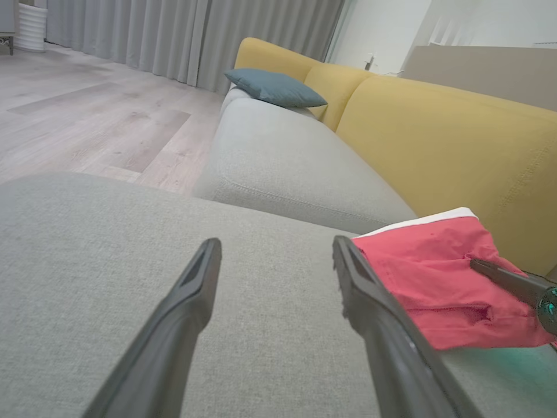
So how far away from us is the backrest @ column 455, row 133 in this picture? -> ~76.7 centimeters
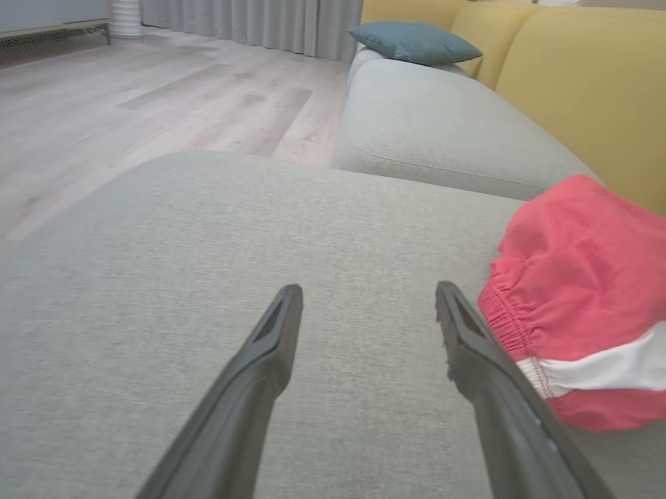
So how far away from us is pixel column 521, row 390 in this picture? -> ~6.4 centimeters
